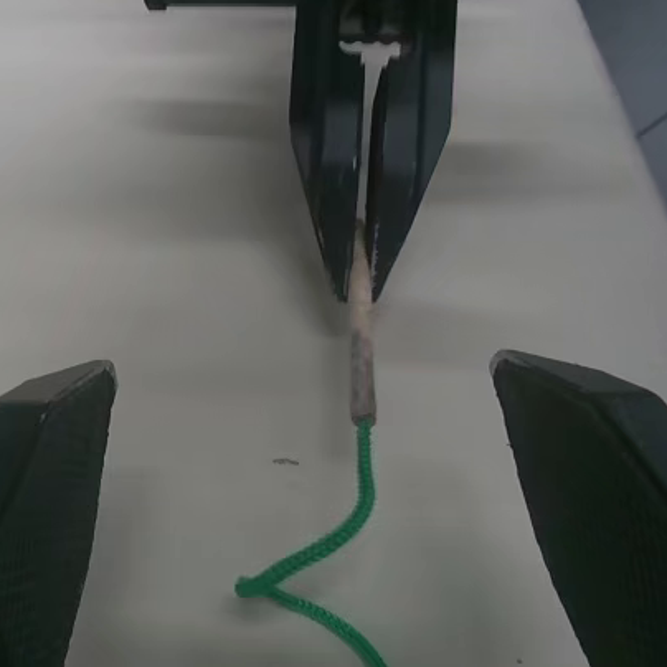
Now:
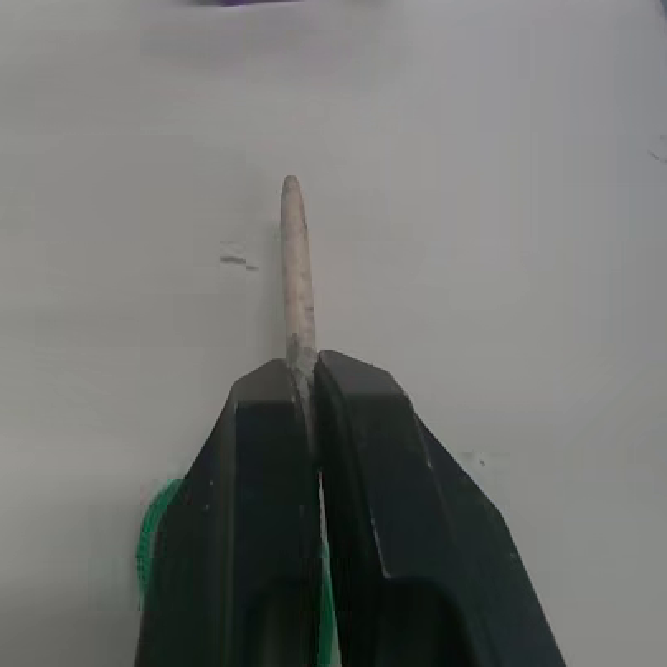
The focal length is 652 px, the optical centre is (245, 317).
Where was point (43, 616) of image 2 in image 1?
out of view
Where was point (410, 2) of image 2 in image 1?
hidden
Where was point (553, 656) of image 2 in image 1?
on the gripper
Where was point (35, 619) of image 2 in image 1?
out of view
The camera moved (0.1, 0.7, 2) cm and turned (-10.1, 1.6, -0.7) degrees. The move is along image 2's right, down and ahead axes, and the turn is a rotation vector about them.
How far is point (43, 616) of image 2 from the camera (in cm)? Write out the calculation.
In image 1: out of view, so can't triangulate
Depth ≈ 9.9 cm
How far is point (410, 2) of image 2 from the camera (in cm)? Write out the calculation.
In image 1: hidden, so can't triangulate
Depth ≈ 15.8 cm
